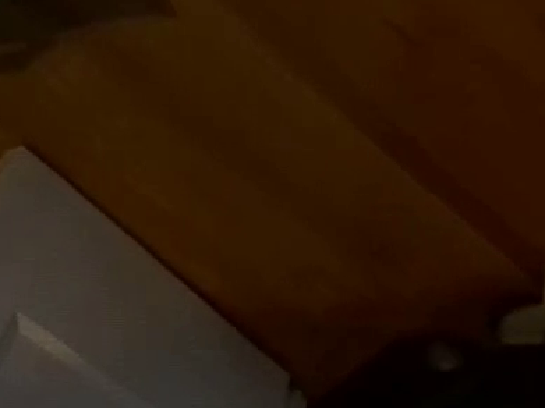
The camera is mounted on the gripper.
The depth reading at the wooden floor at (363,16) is 1.19 m.
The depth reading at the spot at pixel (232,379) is 1.62 m.
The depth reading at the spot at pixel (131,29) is 1.29 m.
